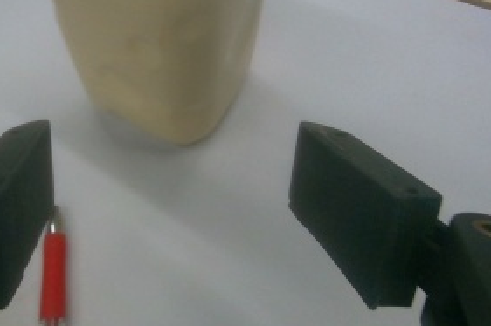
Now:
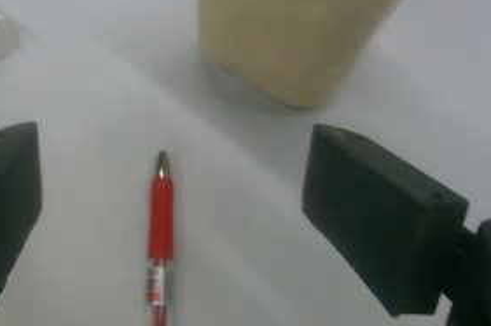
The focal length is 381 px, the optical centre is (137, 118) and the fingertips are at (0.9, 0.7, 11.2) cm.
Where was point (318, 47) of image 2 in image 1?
[172, 89]
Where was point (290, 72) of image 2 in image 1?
[161, 113]
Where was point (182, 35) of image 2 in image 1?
[77, 89]
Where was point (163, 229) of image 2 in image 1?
[55, 289]
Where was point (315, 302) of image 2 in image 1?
out of view
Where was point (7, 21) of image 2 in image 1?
out of view
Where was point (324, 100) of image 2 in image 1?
[205, 134]
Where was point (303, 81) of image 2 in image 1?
[175, 120]
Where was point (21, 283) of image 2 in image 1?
out of view
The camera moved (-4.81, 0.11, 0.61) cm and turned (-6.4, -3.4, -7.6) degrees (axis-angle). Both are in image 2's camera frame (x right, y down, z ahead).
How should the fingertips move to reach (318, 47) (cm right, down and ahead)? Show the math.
Same point in image 1: (172, 89)
Lens distortion: small
Without the rotation = (172, 89) rotated by (6.4, 3.4, 7.6) degrees = (202, 52)
Parallax in x = 202 − 318 = -116 px
Pixels from centre = 202 − 137 = 65 px
Depth = (focal length × move right − pixels from centre × move ahead) ÷ parallax = (381 × (-4.81) − 65 × 0.61) ÷ (-116) = (-1832.61 − 39.65) ÷ (-116) = -1872.26 ÷ (-116) = 16.1 cm
Right of the camera = (x − centre x) × depth ÷ focal length = (318 − 137) × 16.1 ÷ 381 = 7.6 cm
Down from the camera = (y − centre y) × depth ÷ focal length = (47 − 118) × 16.1 ÷ 381 = -3.0 cm
Offset = (right, down, depth) − fingertips = (7.6, -3.0, 16.1) − (0.9, 0.7, 11.2) = (6.7, -3.7, 4.9) cm
If I closed now, would that point be between the fingertips? no
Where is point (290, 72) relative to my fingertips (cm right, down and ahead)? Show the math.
Same point in image 1: (161, 113)
Lens distortion: small
Without the rotation = (161, 113) rotated by (6.4, 3.4, 7.6) degrees = (187, 75)
Parallax in x = 187 − 290 = -103 px
Pixels from centre = 187 − 137 = 50 px
Depth = (focal length × move right − pixels from centre × move ahead) ÷ parallax = (381 × (-4.81) − 50 × 0.61) ÷ (-103) = (-1832.61 − 30.5) ÷ (-103) = -1863.11 ÷ (-103) = 18.1 cm
Right of the camera = (x − centre x) × depth ÷ focal length = (290 − 137) × 18.1 ÷ 381 = 7.3 cm
Down from the camera = (y − centre y) × depth ÷ focal length = (72 − 118) × 18.1 ÷ 381 = -2.2 cm
Offset = (right, down, depth) − fingertips = (7.3, -2.2, 18.1) − (0.9, 0.7, 11.2) = (6.4, -2.9, 6.9) cm
If I closed now, would that point be between the fingertips? no
